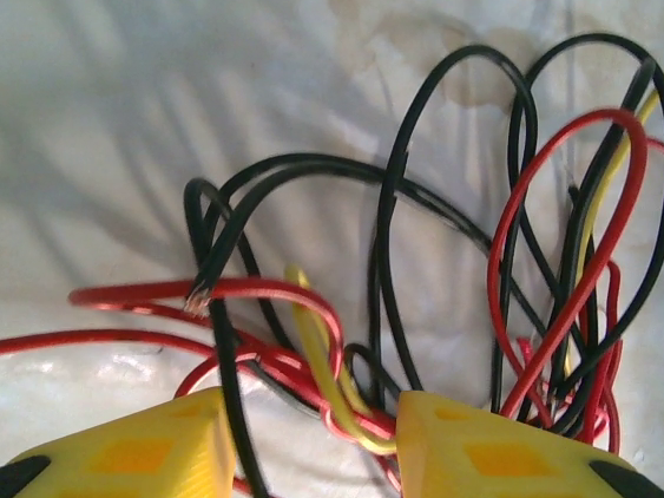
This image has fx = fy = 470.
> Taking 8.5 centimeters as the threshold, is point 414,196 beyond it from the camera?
yes
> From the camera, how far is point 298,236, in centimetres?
about 12.9 centimeters
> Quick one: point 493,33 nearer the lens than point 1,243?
no
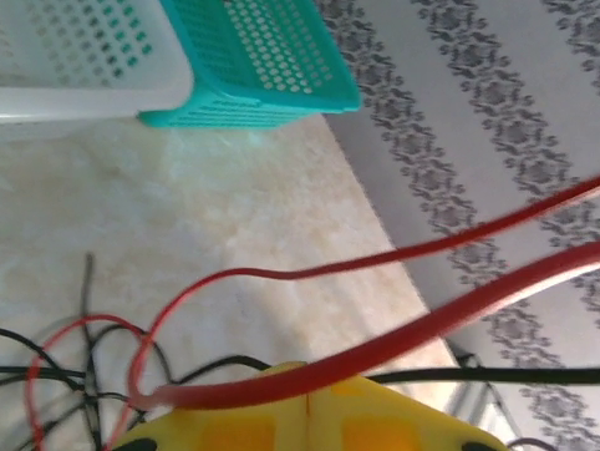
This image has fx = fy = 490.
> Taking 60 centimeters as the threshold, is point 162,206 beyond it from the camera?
no
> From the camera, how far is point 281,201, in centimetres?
about 52.7 centimeters
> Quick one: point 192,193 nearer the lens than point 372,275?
yes
